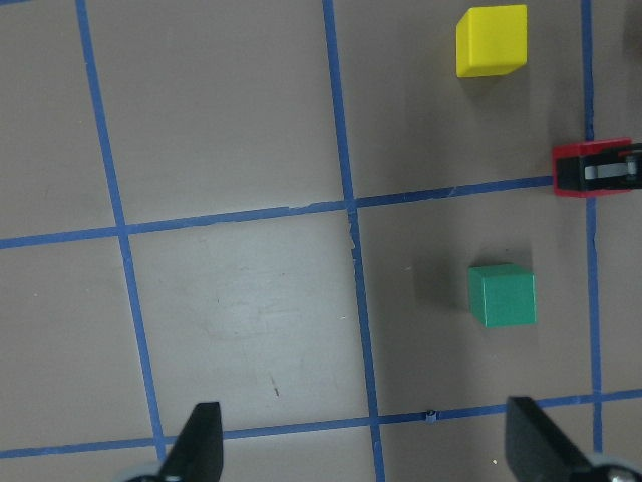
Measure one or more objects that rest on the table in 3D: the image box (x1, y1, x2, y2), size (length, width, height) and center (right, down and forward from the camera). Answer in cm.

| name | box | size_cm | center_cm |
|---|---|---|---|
| yellow cube | [456, 5, 527, 77] | [5.5, 5.3, 4.9] | [15.3, -18.0, 42.6] |
| green cube | [468, 264, 537, 327] | [5.4, 5.4, 4.9] | [17.6, 5.1, 46.1] |

